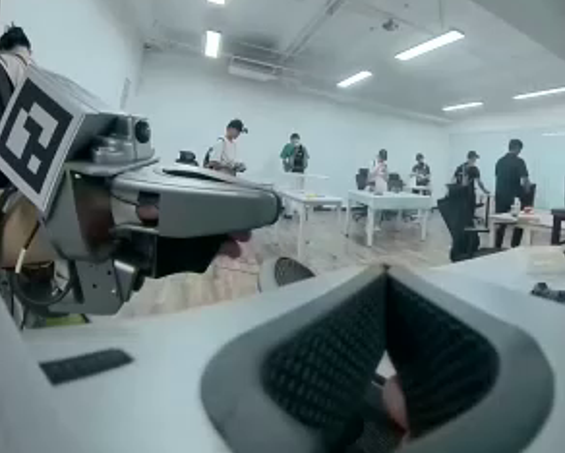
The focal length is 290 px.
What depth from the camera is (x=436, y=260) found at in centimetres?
352.8

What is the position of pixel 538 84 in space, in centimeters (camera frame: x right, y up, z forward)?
(523.7, 265.5, 394.0)

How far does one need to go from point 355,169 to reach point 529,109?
4.059 meters

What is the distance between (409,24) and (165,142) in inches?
188.64

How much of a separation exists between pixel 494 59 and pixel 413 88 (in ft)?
5.935

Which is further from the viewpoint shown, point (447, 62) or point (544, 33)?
point (447, 62)

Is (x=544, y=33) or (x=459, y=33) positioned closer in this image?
(x=544, y=33)

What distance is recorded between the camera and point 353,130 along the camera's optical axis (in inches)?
230.56

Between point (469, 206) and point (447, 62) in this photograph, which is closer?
point (469, 206)

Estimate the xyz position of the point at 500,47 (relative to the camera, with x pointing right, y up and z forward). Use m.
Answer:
(3.620, 2.903, 3.332)

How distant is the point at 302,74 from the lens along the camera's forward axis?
5469 mm

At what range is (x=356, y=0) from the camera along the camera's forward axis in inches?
116.17

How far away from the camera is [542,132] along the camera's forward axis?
408.5 centimetres

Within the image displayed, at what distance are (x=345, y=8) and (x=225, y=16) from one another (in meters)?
1.957

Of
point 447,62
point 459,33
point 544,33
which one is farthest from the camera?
point 447,62

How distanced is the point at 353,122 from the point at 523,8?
16.852 feet

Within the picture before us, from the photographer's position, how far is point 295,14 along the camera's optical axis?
3.618m

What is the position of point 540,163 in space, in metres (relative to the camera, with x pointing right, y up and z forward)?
(5.037, 0.896, 4.230)

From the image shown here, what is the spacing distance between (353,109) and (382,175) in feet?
6.629

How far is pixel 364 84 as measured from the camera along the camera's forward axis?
5.477 metres

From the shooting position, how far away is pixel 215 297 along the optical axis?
2605mm

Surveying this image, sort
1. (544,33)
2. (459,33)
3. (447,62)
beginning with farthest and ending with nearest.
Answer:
(447,62)
(459,33)
(544,33)

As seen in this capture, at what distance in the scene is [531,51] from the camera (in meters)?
3.125
